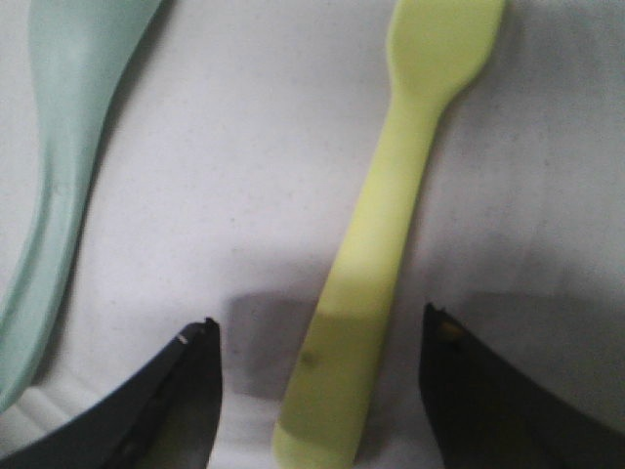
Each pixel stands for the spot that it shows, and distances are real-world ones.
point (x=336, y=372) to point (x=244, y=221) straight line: 1.8 in
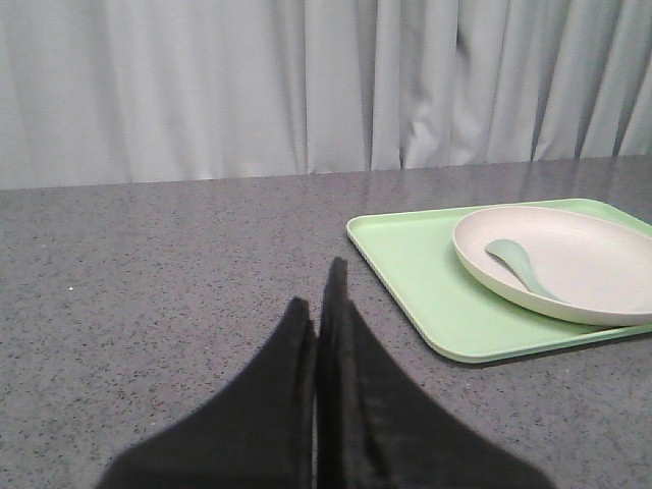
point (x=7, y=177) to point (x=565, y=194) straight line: 31.2 in
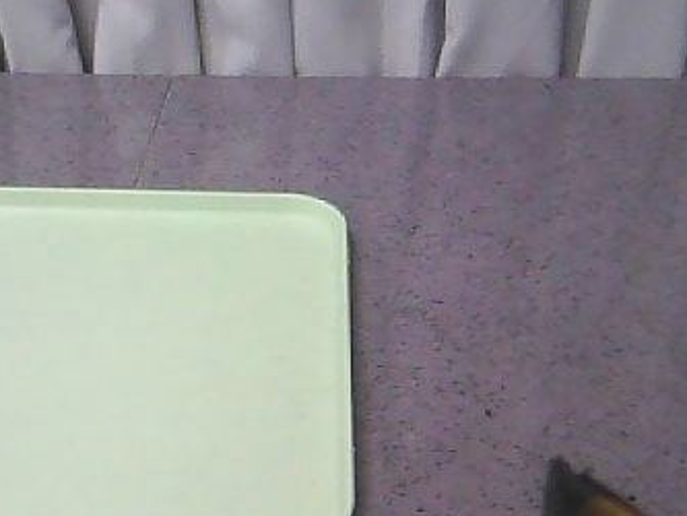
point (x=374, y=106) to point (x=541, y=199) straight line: 6.3 in
